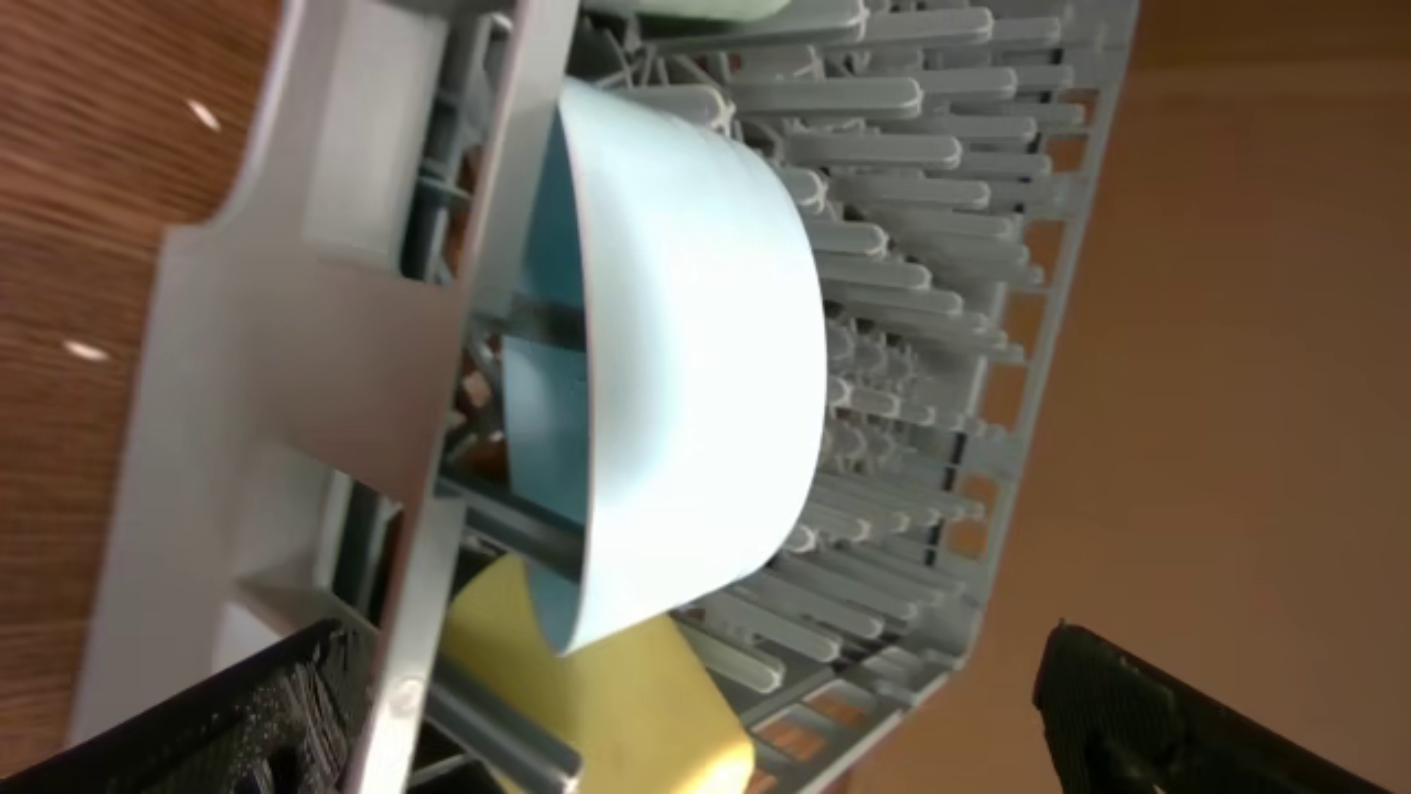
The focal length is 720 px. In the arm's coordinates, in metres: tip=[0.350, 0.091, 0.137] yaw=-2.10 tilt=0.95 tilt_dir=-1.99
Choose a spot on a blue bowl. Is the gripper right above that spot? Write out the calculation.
Blue bowl: at (686, 331)
Spot straight below the gripper: (574, 597)
Offset right in the picture ≈ 0.022 m
Offset up in the picture ≈ 0.037 m
Picture right, in the arm's axes = (cos(yaw), sin(yaw)) = (cos(-2.10), sin(-2.10)) = (-0.505, -0.863)
Picture up, in the arm's axes = (-sin(yaw), cos(yaw)) = (0.863, -0.505)
Move = offset right × picture right + offset up × picture up = 0.022 × (-0.505, -0.863) + 0.037 × (0.863, -0.505) = (0.021, -0.038) m
Goal = tip + move = (0.350, 0.091) + (0.021, -0.038) = (0.371, 0.053) m
Length of the move = √(0.021² + (-0.038)²) = 0.043 m
Lined up (within 0.02 m)? 0.043 ≥ 0.02, so no
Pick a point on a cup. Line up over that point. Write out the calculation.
Cup: at (618, 706)
Spot straight below the gripper: (574, 597)
Offset right in the picture ≈ 0.047 m
Offset up in the picture ≈ -0.077 m
Picture right, in the arm's axes = (cos(yaw), sin(yaw)) = (cos(-2.10), sin(-2.10)) = (-0.505, -0.863)
Picture up, in the arm's axes = (-sin(yaw), cos(yaw)) = (0.863, -0.505)
Move = offset right × picture right + offset up × picture up = 0.047 × (-0.505, -0.863) + (-0.077) × (0.863, -0.505) = (-0.090, -0.002) m
Goal = tip + move = (0.350, 0.091) + (-0.090, -0.002) = (0.260, 0.089) m
Length of the move = √((-0.090)² + (-0.002)²) = 0.090 m
Lined up already (within 0.02 m)? 0.090 ≥ 0.02, so no
